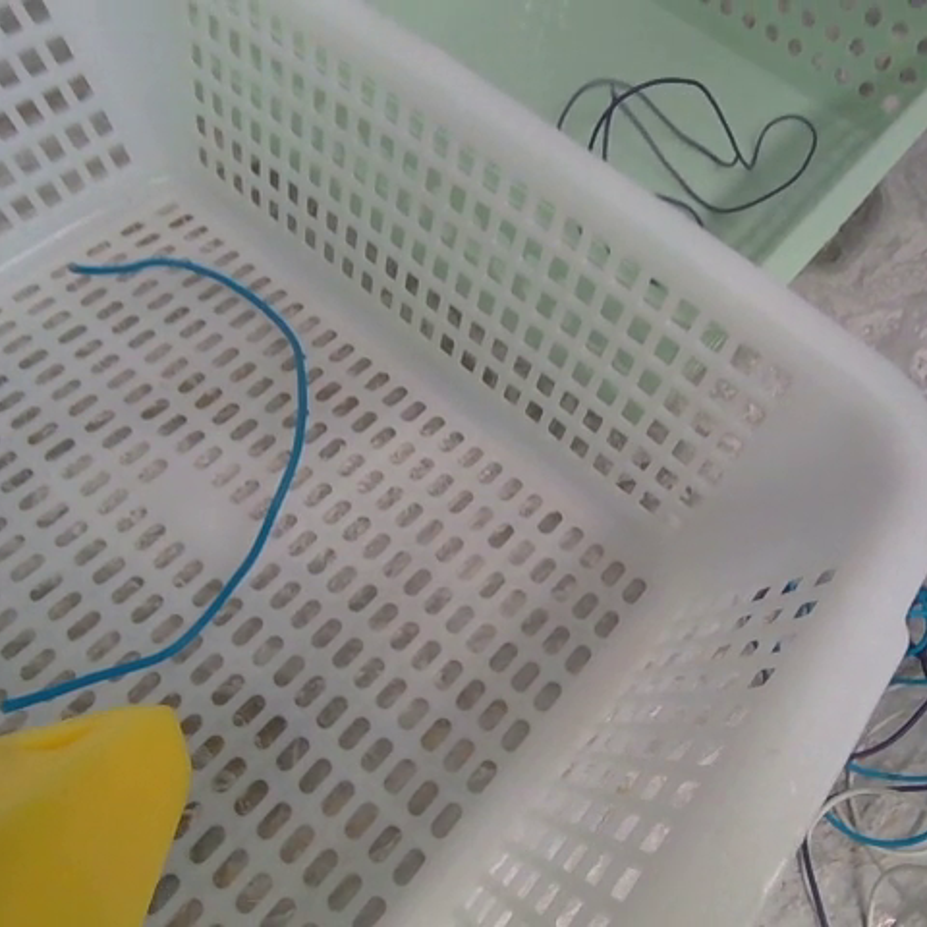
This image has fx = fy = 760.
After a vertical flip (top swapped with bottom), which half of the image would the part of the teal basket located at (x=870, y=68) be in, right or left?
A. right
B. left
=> A
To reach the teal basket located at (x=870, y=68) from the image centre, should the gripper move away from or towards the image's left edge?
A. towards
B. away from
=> B
